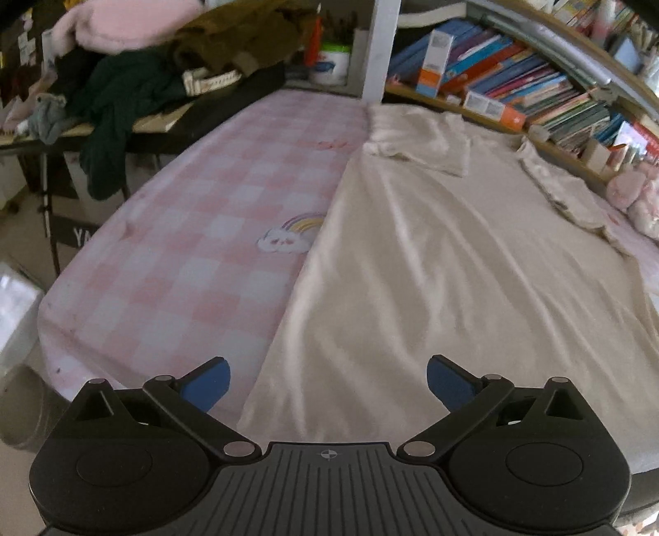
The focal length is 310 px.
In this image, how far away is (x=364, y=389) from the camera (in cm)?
16.8

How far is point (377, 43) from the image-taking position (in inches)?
16.89

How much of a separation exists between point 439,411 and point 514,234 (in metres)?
0.229

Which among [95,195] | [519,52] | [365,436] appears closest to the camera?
[365,436]

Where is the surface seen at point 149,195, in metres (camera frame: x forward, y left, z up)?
(0.259, 0.179, 0.089)

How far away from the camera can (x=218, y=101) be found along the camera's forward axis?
38.0 centimetres

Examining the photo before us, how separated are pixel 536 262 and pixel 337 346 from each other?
233mm

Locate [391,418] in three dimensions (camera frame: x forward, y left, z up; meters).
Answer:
(0.158, -0.034, -0.074)

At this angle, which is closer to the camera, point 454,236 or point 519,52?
point 454,236

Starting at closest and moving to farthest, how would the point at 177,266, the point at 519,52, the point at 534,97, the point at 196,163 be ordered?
the point at 177,266
the point at 196,163
the point at 519,52
the point at 534,97

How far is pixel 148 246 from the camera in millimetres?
217

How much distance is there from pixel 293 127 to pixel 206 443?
41.9 cm

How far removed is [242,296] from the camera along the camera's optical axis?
0.201m

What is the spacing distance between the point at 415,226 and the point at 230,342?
18.8cm

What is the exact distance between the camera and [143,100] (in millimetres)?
338

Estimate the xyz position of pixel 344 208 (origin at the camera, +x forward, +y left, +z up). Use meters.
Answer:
(0.276, -0.013, 0.069)

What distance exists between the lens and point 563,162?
515mm

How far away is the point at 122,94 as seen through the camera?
0.315 metres

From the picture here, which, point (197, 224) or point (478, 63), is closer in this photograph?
point (197, 224)

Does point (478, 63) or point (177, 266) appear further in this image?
point (478, 63)

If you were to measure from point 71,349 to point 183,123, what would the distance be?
0.332m

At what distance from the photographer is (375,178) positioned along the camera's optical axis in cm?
31.2

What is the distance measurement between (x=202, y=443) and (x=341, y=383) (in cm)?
11.6
